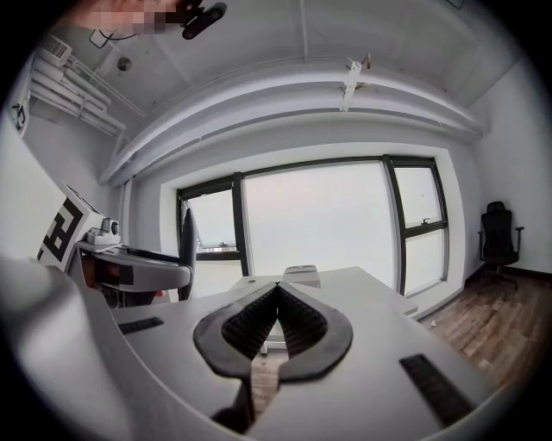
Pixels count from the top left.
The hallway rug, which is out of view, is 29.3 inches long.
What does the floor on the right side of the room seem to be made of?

Wood or wood-look planks

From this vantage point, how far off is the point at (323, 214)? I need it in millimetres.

About 1253 millimeters.

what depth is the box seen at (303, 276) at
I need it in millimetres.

About 663 millimeters.

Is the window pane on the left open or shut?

The window pane on the left appears to be tilted open.

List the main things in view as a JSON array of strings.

["gripper", "table", "windows", "chair", "ceiling pipes", "wood-look floor", "black and white marker"]

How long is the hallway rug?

29.3 inches

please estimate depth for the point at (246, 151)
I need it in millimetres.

About 1060 millimeters.

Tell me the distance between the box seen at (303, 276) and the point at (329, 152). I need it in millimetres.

About 1100 millimeters.

